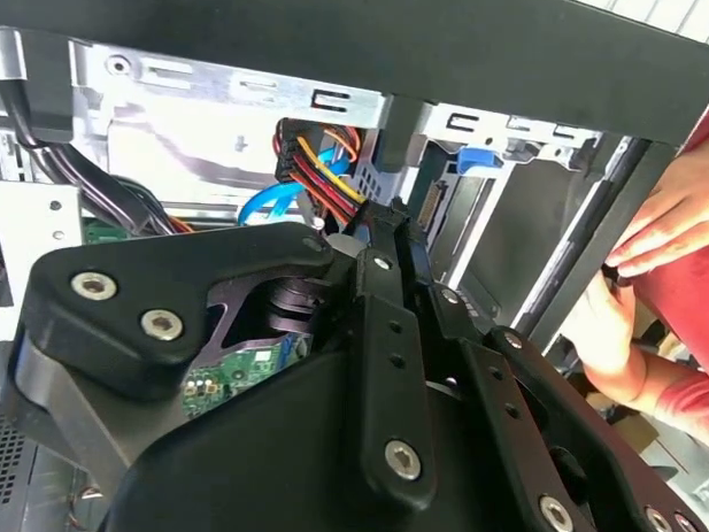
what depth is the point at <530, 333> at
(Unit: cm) Depth: 23.7 centimetres.
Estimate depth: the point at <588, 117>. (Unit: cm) 16.1 centimetres.
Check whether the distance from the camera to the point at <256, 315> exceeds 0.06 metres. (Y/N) Y.
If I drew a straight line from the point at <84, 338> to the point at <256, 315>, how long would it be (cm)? About 4.8 centimetres apart.
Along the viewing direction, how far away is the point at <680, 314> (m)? I'd say 0.672 metres.
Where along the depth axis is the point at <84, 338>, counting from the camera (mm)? 67 millimetres.
